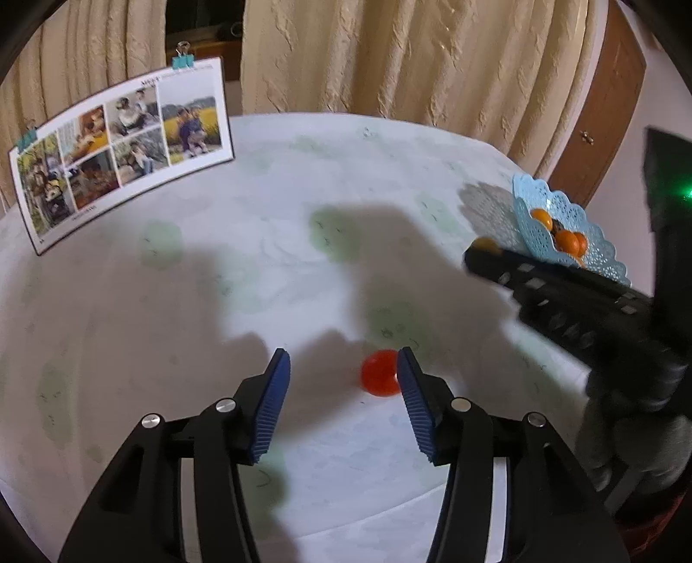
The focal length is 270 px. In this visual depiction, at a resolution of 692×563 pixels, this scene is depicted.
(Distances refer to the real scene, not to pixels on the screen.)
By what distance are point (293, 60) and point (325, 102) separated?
136 mm

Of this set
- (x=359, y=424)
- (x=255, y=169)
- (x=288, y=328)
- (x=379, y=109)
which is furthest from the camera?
(x=379, y=109)

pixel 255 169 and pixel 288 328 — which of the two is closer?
pixel 288 328

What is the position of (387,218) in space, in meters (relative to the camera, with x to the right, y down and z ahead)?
(0.043, -0.064, 0.247)

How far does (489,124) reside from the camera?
2.217 ft

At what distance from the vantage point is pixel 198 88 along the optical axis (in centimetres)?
20.9

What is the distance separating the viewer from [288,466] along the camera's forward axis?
0.11m

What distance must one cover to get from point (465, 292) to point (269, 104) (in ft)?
2.00

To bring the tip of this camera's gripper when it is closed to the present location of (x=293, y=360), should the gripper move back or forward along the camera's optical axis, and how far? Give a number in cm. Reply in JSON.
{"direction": "forward", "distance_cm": 1.9}

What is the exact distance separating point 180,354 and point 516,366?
233 mm

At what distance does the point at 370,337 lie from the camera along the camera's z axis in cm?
16.7

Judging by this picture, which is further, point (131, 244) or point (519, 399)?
point (131, 244)

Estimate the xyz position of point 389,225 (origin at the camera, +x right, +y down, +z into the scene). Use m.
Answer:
(0.043, -0.056, 0.241)

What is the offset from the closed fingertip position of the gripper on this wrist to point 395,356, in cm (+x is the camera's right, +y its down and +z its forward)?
(2.9, 0.4, 0.8)

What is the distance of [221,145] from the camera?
0.27m

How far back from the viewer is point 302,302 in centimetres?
17.6

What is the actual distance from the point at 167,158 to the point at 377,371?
1.006ft

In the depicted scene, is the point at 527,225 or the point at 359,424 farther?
the point at 527,225

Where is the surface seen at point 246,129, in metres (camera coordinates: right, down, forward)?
(-0.142, -0.231, 0.325)

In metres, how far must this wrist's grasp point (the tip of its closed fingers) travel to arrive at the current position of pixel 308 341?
0.04

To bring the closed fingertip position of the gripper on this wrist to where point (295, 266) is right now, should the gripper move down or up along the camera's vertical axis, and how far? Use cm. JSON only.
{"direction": "up", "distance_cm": 4.9}

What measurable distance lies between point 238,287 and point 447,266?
6.70 inches

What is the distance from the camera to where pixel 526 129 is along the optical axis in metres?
0.69

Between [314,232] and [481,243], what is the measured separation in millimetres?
132

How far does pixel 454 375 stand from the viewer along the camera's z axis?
0.16m

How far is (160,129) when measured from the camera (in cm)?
20.7

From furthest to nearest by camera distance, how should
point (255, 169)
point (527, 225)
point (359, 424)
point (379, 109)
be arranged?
point (379, 109), point (255, 169), point (527, 225), point (359, 424)
